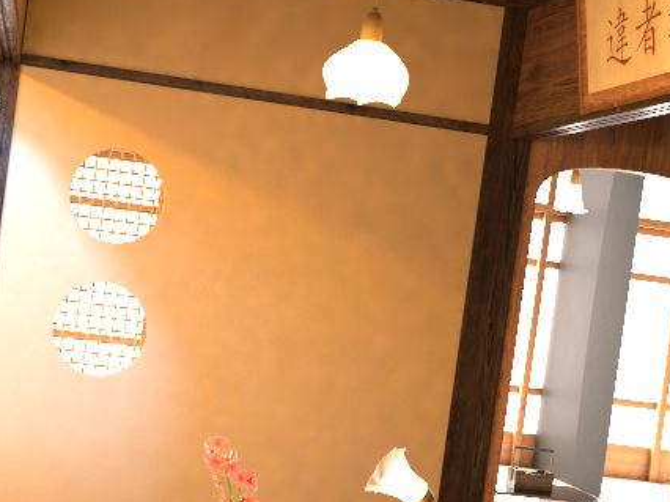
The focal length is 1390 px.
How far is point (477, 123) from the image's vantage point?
21.3 feet

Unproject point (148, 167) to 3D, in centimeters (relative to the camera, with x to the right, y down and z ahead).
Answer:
(-228, -102, 1702)

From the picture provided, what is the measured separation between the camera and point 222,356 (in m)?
6.27

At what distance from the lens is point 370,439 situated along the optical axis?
6.41 meters

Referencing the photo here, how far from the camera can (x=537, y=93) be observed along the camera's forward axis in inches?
247

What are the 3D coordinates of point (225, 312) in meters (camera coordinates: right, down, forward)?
(-0.49, 0.28, 6.27)

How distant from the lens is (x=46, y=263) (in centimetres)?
610

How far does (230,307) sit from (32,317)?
0.89 m

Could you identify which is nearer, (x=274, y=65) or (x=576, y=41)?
(x=576, y=41)

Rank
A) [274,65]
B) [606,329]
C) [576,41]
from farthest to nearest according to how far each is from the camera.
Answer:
[606,329] > [274,65] > [576,41]

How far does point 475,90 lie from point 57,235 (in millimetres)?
2025

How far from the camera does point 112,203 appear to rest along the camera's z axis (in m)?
10.3

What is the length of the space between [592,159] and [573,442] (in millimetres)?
4137

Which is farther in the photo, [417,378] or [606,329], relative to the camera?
[606,329]

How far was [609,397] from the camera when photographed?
9.80 metres

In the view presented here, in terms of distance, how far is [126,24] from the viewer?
6172 mm

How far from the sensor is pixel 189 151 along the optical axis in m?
6.23

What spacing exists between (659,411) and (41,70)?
672cm

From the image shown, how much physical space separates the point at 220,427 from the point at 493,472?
4.28 feet

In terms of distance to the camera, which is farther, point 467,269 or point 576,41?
point 467,269

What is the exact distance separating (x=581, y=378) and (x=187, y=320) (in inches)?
190

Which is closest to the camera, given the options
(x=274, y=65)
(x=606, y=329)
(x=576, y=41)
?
(x=576, y=41)

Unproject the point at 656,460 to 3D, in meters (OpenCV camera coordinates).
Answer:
(2.55, 1.67, 11.19)
